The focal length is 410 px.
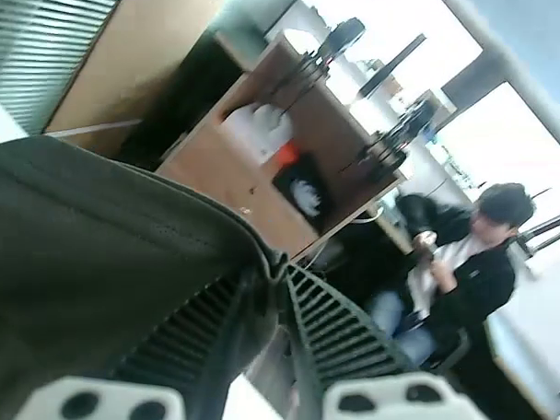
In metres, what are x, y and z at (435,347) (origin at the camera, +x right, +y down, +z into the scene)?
(0.678, 0.602, 1.807)

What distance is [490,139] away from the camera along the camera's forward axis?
8.303ft

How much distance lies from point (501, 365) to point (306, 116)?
1.53 m

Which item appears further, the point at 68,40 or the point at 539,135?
the point at 539,135

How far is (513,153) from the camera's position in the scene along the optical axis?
250.0 cm

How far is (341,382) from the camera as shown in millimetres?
81

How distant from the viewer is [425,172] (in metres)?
2.68

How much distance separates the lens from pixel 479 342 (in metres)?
2.04

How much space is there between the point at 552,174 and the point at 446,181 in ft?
1.94

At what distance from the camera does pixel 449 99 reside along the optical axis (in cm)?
247.2

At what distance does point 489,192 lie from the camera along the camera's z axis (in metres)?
1.88

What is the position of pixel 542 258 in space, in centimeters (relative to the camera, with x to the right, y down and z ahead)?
(162.0, 29.8, 252.5)

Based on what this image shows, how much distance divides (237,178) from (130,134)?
0.74 m

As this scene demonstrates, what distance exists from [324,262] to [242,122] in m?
0.92

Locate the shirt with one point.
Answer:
(99,245)

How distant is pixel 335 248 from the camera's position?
6.874 feet

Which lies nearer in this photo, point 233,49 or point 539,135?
point 233,49

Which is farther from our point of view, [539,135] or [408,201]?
[539,135]
